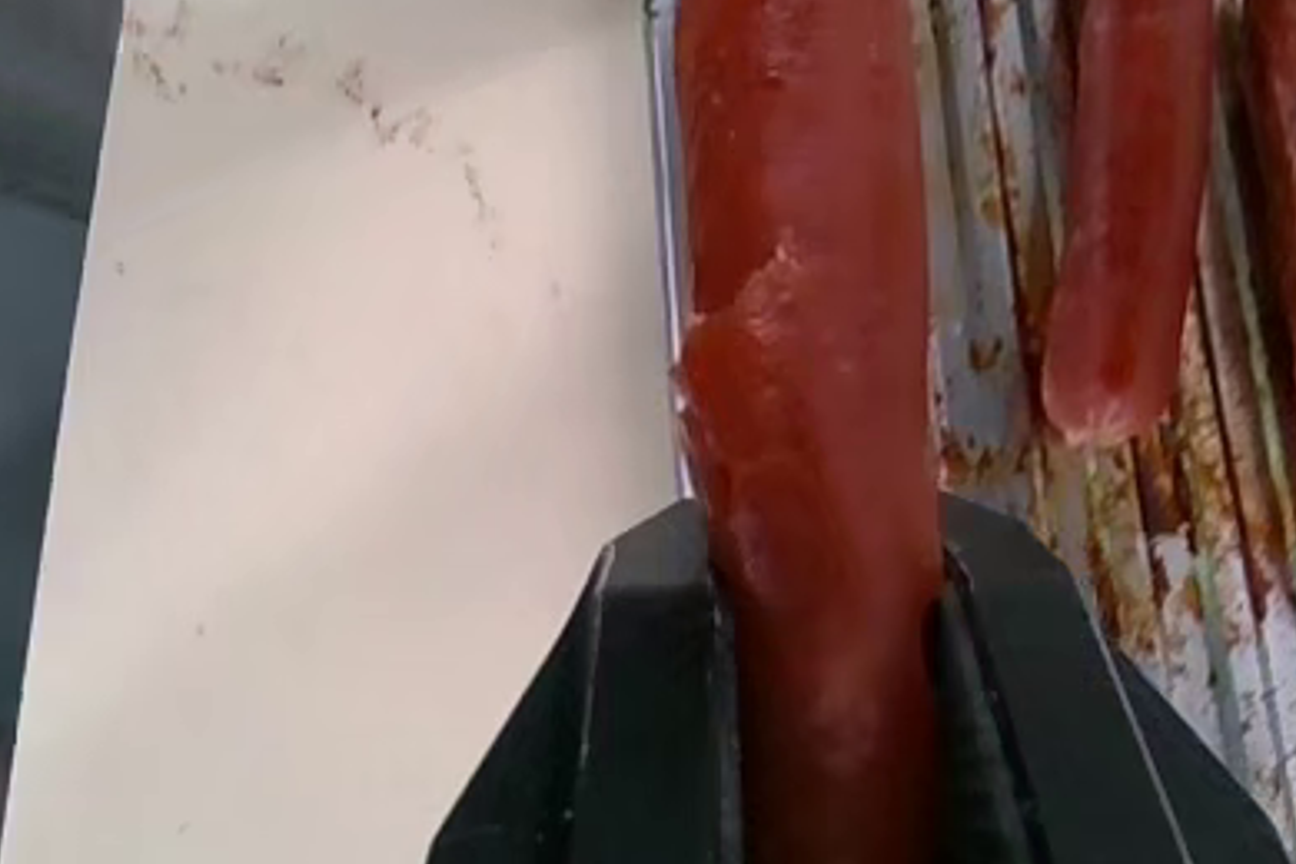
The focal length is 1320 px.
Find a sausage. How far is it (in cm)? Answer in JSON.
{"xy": [802, 463], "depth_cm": 7.8}
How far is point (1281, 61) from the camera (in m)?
0.18
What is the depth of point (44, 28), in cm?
34.9
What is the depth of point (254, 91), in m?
0.18
